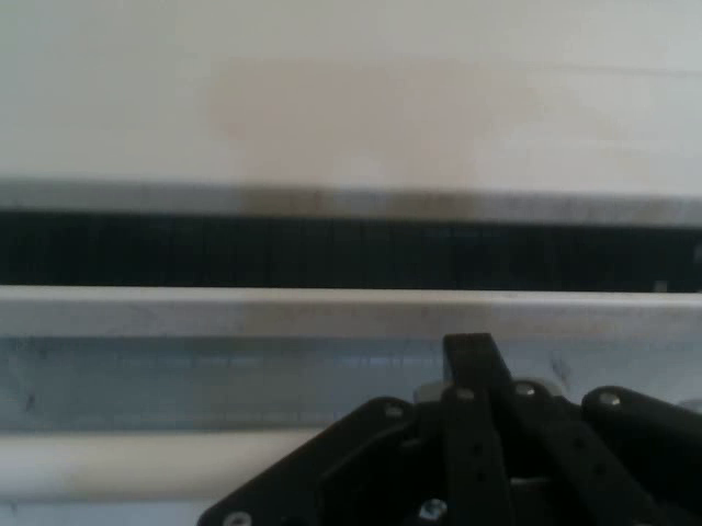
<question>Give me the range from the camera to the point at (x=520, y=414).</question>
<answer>5.0 inches.</answer>
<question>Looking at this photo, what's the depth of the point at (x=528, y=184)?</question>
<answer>8.2 inches.</answer>
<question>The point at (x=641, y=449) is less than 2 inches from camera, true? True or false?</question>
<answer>False.</answer>
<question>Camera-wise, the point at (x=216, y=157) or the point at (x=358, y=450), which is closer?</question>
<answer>The point at (x=358, y=450).</answer>
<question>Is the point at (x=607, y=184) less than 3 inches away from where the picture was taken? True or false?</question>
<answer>False.</answer>
